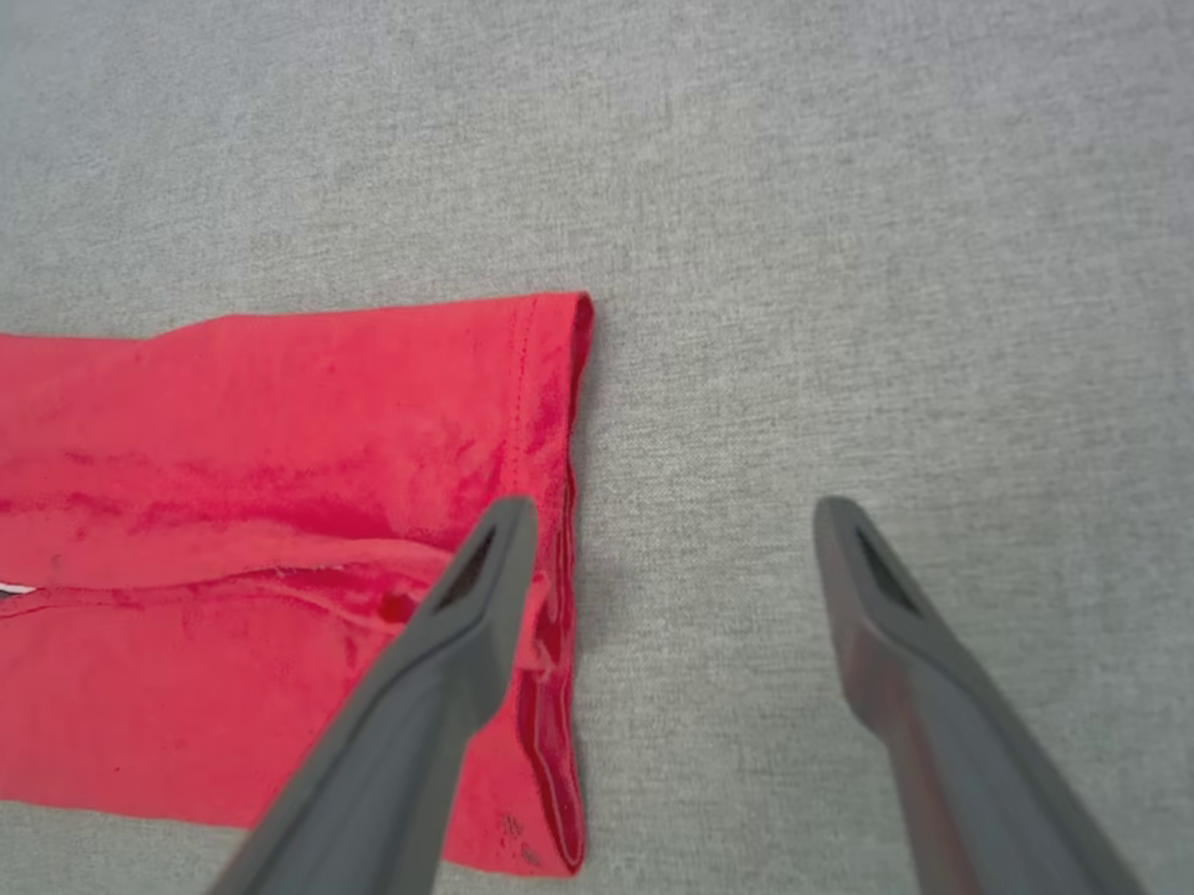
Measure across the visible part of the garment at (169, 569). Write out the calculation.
Physical size ≈ 14.3 cm
Edges: (169, 334), (169, 818)
Size in the image = 818 - 334 = 484 px
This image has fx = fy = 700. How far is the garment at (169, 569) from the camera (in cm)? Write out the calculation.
Distance from the camera = focal length * physical size / size in the image = 700 * 14.3 / 484 = 20.7 cm
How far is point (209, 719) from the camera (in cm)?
19.7
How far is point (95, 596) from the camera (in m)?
0.21
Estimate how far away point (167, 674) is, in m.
0.20
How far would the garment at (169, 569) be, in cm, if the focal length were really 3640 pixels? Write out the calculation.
Distance from the camera = focal length * physical size / size in the image = 3640 * 14.3 / 484 = 107.5 cm
